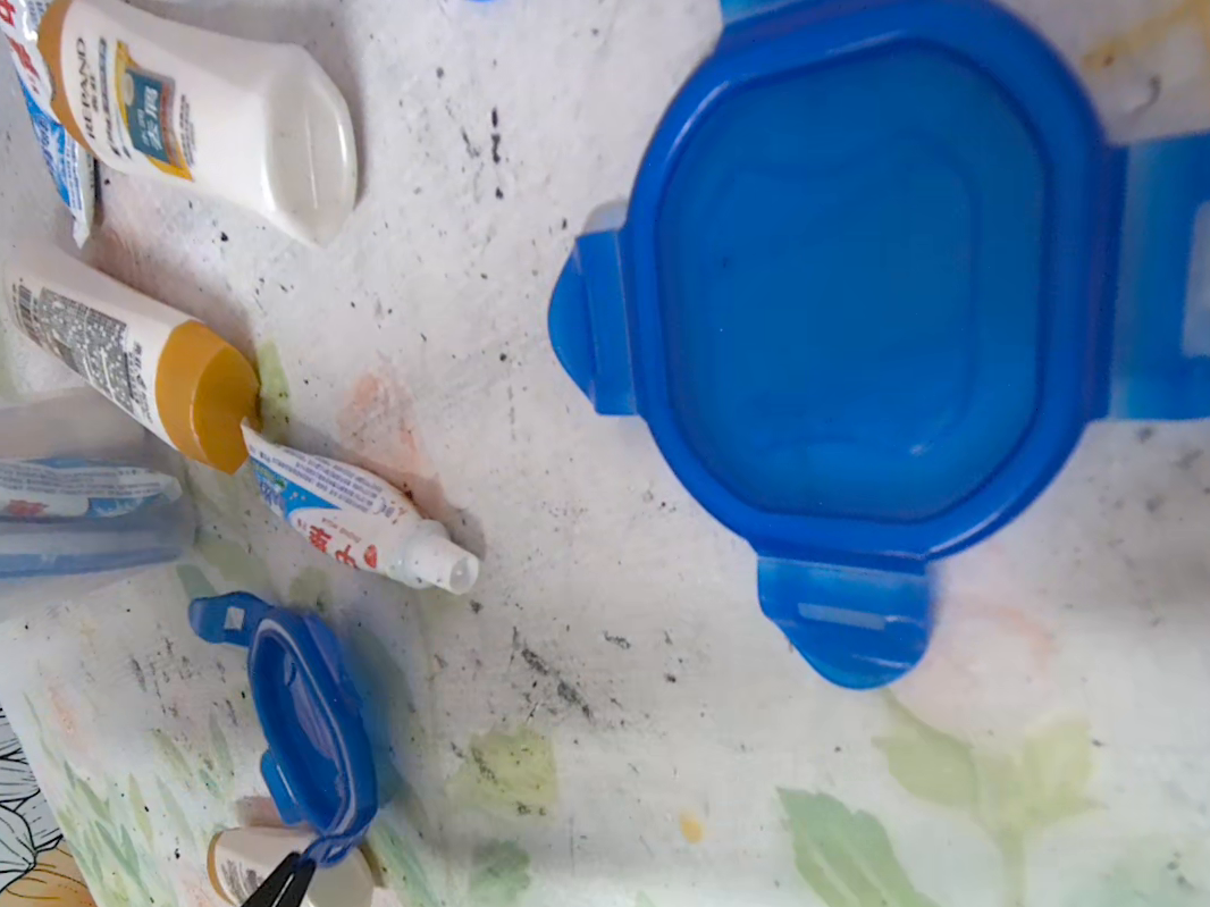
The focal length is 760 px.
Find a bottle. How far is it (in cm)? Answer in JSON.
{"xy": [217, 112], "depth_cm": 17.6}
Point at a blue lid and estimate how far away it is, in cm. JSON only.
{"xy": [898, 278], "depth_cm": 12.3}
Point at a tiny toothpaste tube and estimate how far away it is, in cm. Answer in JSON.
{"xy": [346, 510], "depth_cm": 22.2}
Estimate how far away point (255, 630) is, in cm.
28.4
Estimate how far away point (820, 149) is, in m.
0.124
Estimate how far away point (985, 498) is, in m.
0.125
